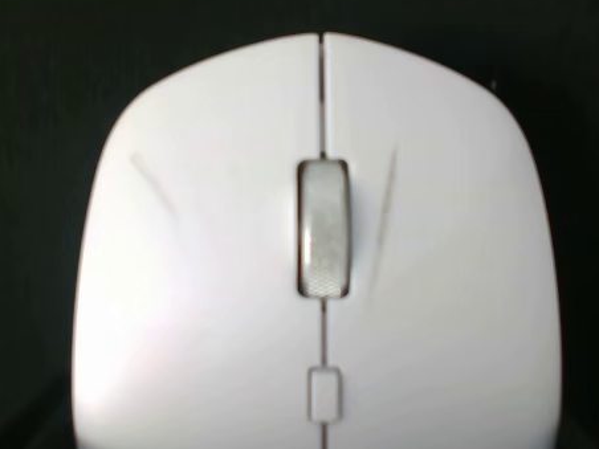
front-most of point (x=188, y=310), point (x=334, y=7): point (x=188, y=310)
the mouse at (x=321, y=298) depth value: 9 cm
distance camera to point (x=520, y=292): 9 cm
estimated depth of point (x=73, y=146): 13 cm
point (x=361, y=270) range from camera: 9 cm
point (x=520, y=292) to the mouse at (x=321, y=298) dist: 2 cm
distance camera to point (x=473, y=241): 9 cm
depth to point (x=288, y=315): 9 cm
